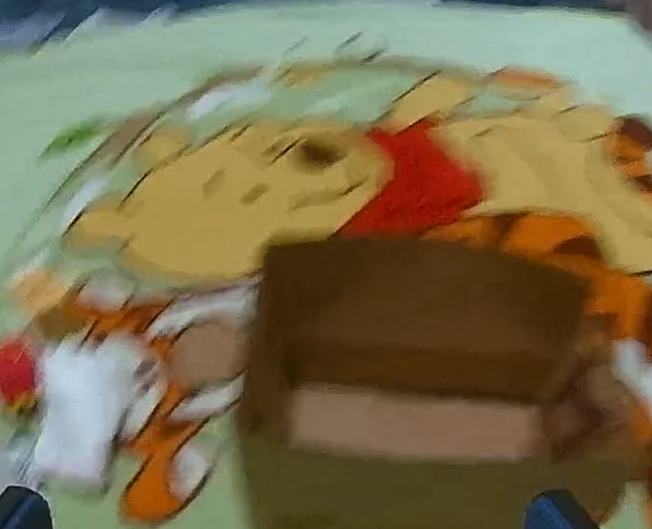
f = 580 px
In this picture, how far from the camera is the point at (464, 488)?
approximately 0.292 m
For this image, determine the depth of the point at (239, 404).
approximately 0.298 m
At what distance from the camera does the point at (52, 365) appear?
approximately 0.447 m
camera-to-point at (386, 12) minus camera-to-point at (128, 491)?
approximately 0.558 m
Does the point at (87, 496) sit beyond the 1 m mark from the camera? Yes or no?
no
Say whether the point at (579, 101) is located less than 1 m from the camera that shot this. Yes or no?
yes
